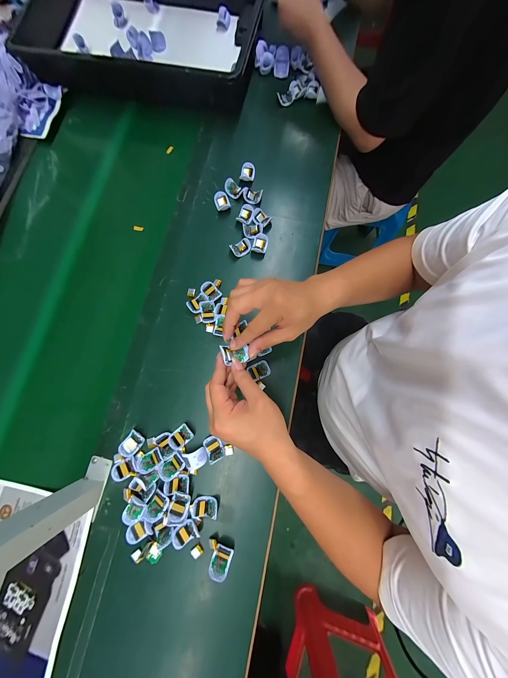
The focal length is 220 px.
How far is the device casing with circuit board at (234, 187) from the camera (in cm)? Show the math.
Opposite edges: (225, 181), (241, 195)
Actual size ≈ 4.9 cm
Size in the image = √((241 - 225)² + (195 - 181)²) = 21 px
Distance = focal length · actual size / size in the image = 220 · 4.9 / 21 = 51.3 cm
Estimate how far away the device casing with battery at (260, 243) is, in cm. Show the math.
Opposite edges: (262, 232), (257, 253)
Actual size ≈ 4.6 cm
Size in the image = √((262 - 257)² + (253 - 232)²) = 22 px
Distance = focal length · actual size / size in the image = 220 · 4.6 / 22 = 46.0 cm
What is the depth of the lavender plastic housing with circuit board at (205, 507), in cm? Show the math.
Opposite edges: (190, 508), (218, 507)
Actual size ≈ 4.8 cm
Size in the image = √((218 - 190)² + (508 - 507)²) = 28 px
Distance = focal length · actual size / size in the image = 220 · 4.8 / 28 = 37.7 cm
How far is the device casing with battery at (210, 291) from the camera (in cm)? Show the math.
Opposite edges: (199, 295), (222, 295)
Actual size ≈ 4.6 cm
Size in the image = 222 - 199 = 23 px
Distance = focal length · actual size / size in the image = 220 · 4.6 / 23 = 44.0 cm
